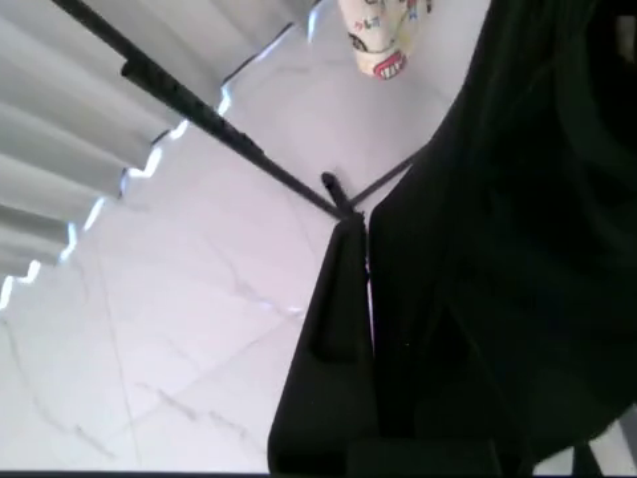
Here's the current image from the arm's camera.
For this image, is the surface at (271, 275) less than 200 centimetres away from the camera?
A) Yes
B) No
A
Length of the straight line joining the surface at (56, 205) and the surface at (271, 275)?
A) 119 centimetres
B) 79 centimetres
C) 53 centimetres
B
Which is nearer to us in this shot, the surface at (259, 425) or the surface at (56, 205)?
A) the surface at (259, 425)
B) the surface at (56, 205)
A
